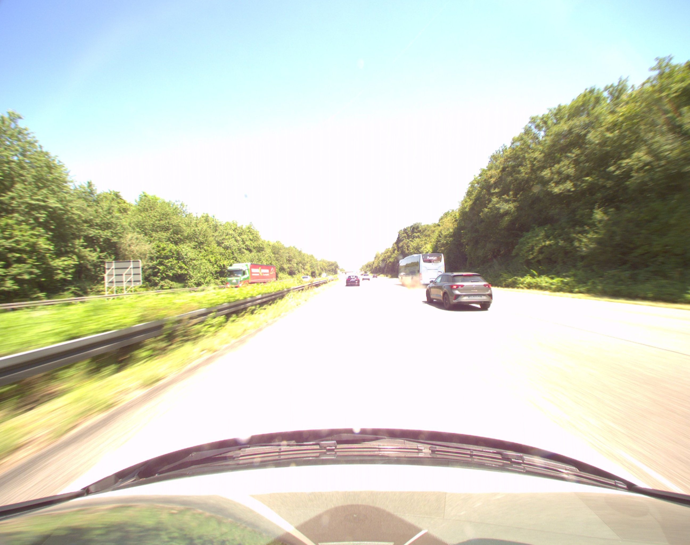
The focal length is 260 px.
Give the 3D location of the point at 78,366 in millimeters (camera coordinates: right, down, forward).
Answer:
(-4012, 1386, 3818)

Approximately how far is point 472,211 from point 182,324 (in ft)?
133

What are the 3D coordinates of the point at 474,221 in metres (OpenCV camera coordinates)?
(17.74, -7.00, 36.63)

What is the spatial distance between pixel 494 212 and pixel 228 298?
29.3 metres

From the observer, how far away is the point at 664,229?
1445cm

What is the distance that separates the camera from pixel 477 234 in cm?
3511

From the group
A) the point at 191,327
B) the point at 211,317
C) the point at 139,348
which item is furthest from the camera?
the point at 211,317

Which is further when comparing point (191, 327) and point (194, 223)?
point (194, 223)

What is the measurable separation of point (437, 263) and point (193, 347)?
2235 centimetres

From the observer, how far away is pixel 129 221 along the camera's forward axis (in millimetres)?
37170

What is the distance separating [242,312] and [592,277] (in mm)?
21660

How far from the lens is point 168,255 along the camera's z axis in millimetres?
38096

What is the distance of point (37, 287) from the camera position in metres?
22.8

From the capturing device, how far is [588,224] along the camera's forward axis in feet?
65.8

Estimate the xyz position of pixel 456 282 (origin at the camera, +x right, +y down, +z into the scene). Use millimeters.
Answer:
(4187, 439, 10104)

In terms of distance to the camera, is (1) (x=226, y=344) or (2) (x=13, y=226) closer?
(1) (x=226, y=344)

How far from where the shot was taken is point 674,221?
13.6 metres

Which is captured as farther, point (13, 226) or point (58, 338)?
point (13, 226)

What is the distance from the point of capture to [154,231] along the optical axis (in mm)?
41125

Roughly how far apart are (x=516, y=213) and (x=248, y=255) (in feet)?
198

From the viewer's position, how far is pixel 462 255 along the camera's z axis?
1649 inches

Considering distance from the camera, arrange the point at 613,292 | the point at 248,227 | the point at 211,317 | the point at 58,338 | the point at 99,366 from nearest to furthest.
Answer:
the point at 58,338 < the point at 99,366 < the point at 211,317 < the point at 613,292 < the point at 248,227

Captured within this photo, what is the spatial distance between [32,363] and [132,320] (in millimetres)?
1351
